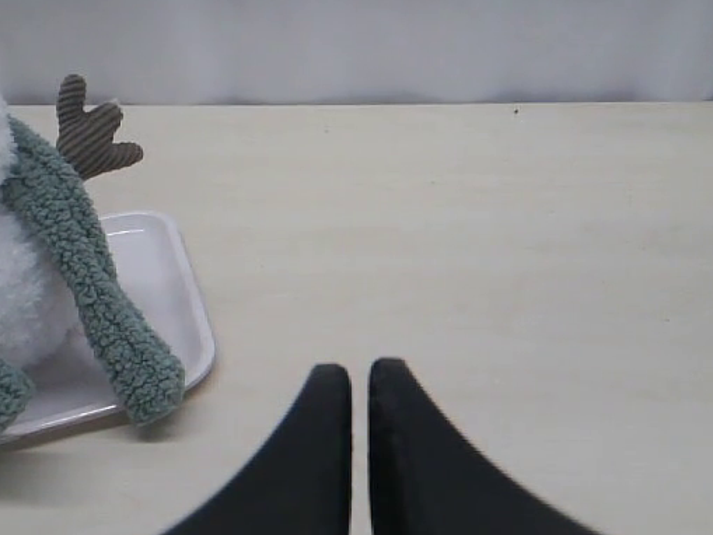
- How far is point (705, 384) from me, looking through this camera, in m? Number only.
= 0.390
- Give the depth of point (703, 86) relative to the camera. Measure in m. Number only.
= 0.698
- Is point (250, 454) more distant from the camera than 0.58 m?
= no
- Estimate the distance between the camera and point (130, 517). Measure in m. Number only.
= 0.309
- How far from the camera would you say point (252, 371) is, in m? Number only.
= 0.387
- Which is closer: point (467, 3), point (681, 334)?
= point (681, 334)
